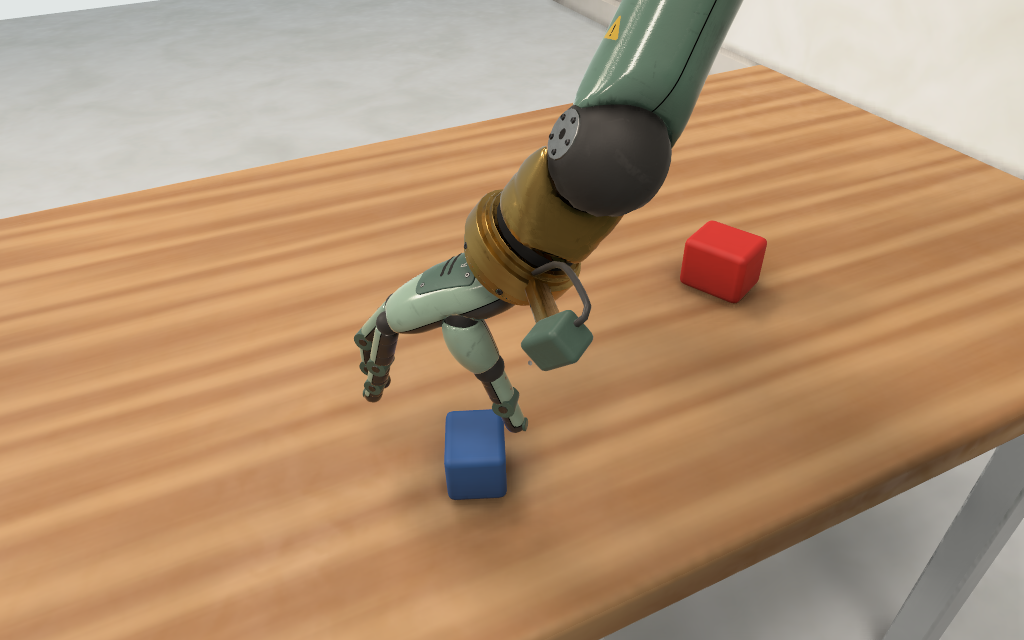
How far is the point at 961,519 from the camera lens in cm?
90.6

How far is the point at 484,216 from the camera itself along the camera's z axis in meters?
0.354

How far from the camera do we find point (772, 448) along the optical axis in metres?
0.508

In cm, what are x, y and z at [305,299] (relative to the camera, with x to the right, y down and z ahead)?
(-19.3, -1.9, 66.2)

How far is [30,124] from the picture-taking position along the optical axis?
285.9cm

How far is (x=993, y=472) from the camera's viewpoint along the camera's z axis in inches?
33.25

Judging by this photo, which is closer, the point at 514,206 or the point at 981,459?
the point at 514,206

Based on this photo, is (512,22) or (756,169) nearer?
(756,169)

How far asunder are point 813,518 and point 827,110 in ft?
2.319

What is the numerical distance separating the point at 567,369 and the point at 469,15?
3.806m

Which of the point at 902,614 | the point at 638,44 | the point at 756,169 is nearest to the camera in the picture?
the point at 638,44

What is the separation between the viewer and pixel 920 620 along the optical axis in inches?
40.18

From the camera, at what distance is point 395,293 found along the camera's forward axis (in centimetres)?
41.2

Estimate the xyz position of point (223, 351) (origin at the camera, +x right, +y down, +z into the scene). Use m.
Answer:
(-0.246, 0.027, 0.606)

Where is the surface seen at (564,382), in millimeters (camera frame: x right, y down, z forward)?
(42, 50, 567)

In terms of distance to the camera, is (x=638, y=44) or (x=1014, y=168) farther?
(x=1014, y=168)

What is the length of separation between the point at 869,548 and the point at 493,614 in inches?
42.84

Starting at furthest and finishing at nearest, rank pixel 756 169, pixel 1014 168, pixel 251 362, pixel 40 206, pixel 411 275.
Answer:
1. pixel 40 206
2. pixel 1014 168
3. pixel 756 169
4. pixel 411 275
5. pixel 251 362

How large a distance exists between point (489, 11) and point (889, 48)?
2320mm

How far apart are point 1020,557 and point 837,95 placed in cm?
184.7

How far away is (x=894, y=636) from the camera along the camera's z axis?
107.9 cm

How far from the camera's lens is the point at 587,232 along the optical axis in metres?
0.347

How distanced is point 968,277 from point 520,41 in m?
3.228
